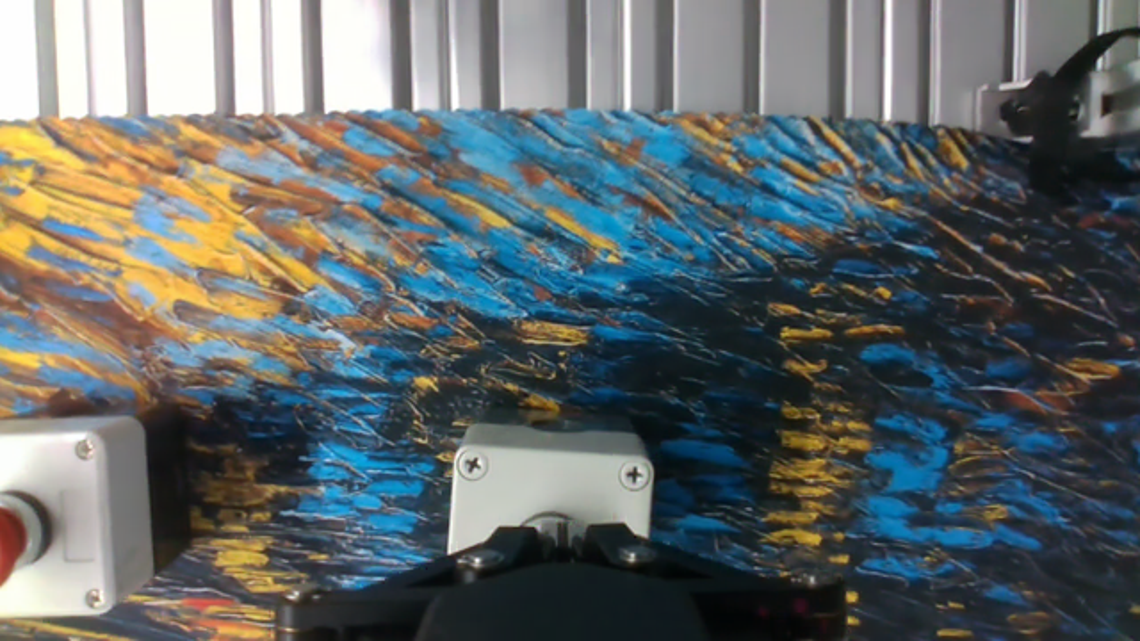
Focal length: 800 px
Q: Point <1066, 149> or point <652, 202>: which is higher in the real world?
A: point <1066, 149>
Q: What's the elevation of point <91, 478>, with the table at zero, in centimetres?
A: 6.8
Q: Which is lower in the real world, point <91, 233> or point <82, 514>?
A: point <91, 233>
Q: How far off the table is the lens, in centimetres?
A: 37.4
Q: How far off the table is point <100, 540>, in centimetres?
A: 6.8
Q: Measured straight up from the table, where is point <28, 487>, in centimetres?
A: 6.8
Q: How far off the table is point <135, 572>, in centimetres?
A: 5.0
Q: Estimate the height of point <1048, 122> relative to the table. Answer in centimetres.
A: 2.7
